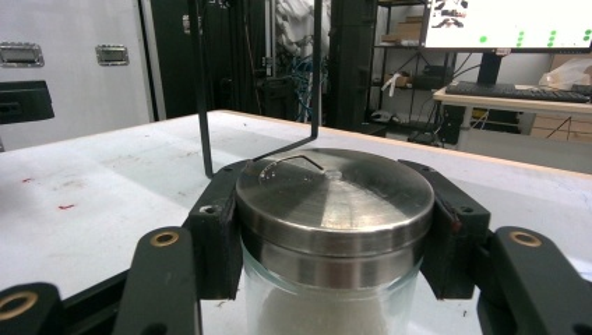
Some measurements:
The image puts the spot at (x=490, y=189) at a depth of 0.3 meters.
In this image, the spot at (x=363, y=123) is behind the spot at (x=98, y=45) by roughly 1.2 meters.
Between the spot at (x=180, y=17) and the spot at (x=416, y=36), the greater distance from the camera belongs to the spot at (x=416, y=36).
Looking through the camera, the spot at (x=45, y=53) is about 1.4 meters away.
